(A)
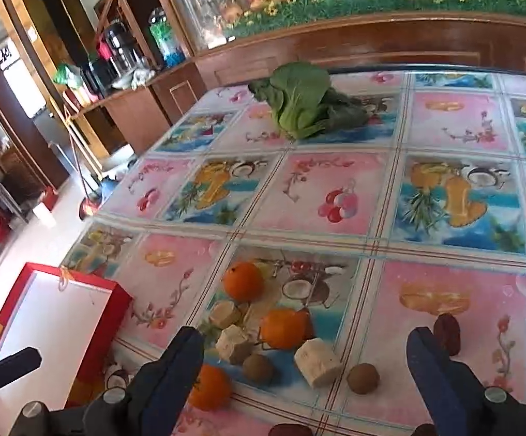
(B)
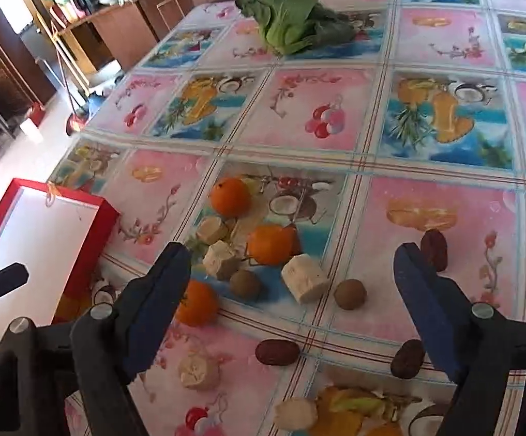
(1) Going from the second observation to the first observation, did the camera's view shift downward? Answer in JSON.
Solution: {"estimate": "no"}
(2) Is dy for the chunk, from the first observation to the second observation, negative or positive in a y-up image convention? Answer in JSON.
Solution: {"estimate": "positive"}
